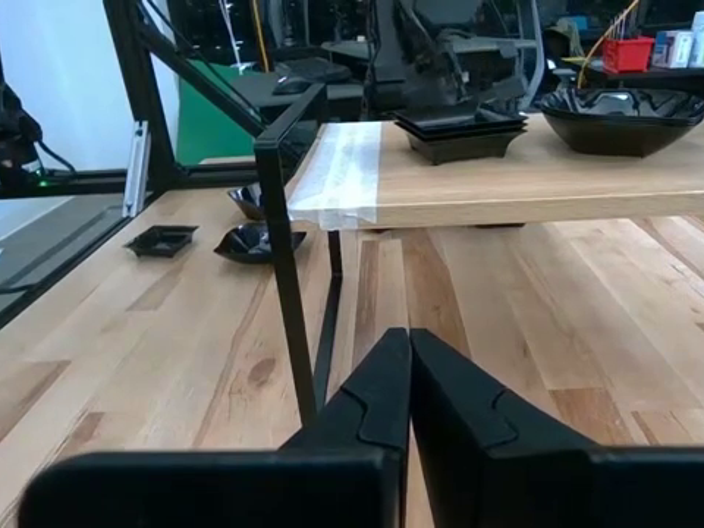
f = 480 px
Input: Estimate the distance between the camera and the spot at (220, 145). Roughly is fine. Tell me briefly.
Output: 141 centimetres or so.
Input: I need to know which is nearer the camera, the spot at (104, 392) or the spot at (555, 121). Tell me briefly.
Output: That's the spot at (555, 121).
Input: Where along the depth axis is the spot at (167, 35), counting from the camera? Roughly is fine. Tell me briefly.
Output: The depth is 67 centimetres.
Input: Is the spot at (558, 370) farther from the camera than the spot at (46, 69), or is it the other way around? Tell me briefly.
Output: Farther: the spot at (46, 69)
